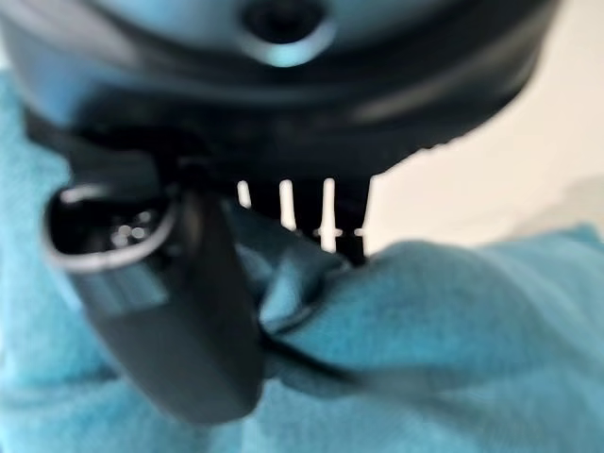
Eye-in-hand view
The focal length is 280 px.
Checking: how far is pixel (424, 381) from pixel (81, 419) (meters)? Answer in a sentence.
The distance from pixel (424, 381) to pixel (81, 419) is 0.111 m.

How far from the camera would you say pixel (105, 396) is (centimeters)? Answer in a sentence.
From where the picture was taken, pixel (105, 396) is about 8.5 cm away.

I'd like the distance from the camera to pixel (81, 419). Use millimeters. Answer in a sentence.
The distance from the camera to pixel (81, 419) is 84 mm.

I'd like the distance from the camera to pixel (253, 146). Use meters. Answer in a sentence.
Pixel (253, 146) has a depth from the camera of 0.063 m.

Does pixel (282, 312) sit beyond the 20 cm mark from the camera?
No.

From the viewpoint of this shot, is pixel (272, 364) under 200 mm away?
Yes.

